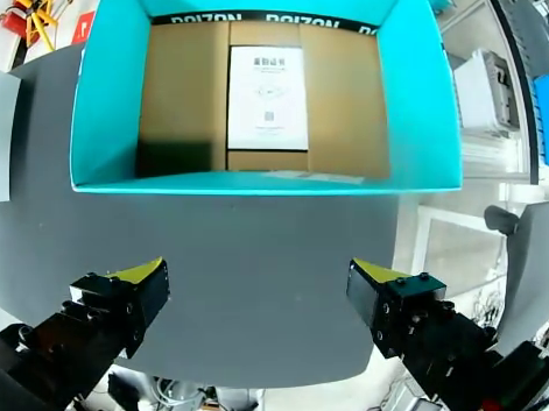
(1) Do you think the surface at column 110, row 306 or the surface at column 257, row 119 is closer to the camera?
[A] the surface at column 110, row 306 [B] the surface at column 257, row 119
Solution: [A]
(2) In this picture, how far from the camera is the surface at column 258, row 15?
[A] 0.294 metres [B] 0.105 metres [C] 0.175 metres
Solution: [A]
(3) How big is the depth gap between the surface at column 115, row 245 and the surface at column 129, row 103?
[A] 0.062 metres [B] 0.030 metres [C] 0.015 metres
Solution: [A]
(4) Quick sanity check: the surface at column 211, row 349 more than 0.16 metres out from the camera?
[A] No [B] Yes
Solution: [B]
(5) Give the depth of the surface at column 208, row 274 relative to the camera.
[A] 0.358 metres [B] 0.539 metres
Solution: [A]
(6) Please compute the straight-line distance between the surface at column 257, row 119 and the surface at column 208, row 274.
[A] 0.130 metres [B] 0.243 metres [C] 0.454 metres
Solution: [B]
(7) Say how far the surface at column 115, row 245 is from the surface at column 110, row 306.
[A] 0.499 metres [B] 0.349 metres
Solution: [B]
